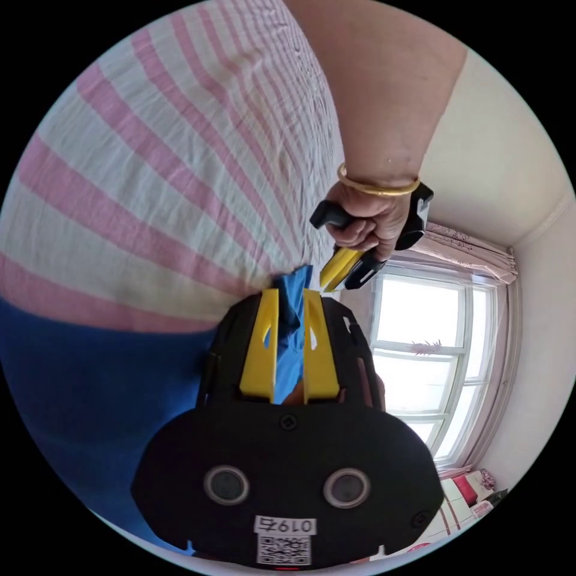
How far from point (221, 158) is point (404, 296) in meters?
3.026

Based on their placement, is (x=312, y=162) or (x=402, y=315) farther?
(x=402, y=315)

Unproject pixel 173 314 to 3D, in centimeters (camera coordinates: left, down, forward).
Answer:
(7.8, 1.5, 9.6)

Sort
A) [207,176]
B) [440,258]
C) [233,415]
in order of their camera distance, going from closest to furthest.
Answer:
1. [233,415]
2. [207,176]
3. [440,258]

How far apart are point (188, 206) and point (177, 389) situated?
5.02 inches

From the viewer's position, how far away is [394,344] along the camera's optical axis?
230.1 centimetres

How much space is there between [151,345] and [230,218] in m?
0.119

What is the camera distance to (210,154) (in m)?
0.096

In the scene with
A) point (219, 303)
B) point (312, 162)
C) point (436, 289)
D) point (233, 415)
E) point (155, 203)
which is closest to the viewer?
point (233, 415)

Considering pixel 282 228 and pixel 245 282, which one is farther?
pixel 282 228

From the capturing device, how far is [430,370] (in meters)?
2.029

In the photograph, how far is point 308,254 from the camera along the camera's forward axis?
0.422 meters

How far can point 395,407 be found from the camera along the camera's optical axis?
2.136m

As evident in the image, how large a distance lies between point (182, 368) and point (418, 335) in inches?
121.63

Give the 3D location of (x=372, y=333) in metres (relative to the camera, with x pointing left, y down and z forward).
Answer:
(-1.152, 0.585, 2.139)

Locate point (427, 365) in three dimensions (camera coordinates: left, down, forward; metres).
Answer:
(-2.272, 1.211, 2.068)

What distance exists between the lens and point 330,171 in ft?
1.793

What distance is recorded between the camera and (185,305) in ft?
0.345

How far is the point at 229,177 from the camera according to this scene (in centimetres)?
12.3

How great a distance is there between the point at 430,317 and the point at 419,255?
3.468 feet

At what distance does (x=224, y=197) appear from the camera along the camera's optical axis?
0.405 feet

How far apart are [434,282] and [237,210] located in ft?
10.621
